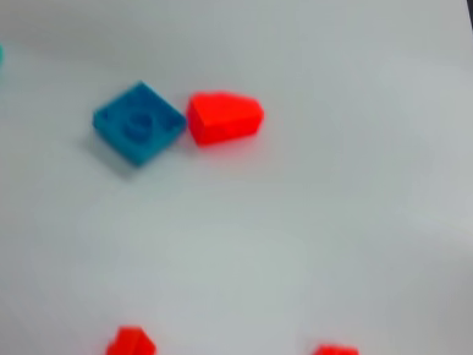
(1) Compute the depth of the blue block at <137, 123> in camera coordinates. In inches, please. A rough figure will do. Say it as you would aloud.
Solution: fourteen inches
(2) Hey, how wide's the orange-red block at <219, 116> (inches)? A rough figure will do. Say it as you would aloud.
Solution: one inch
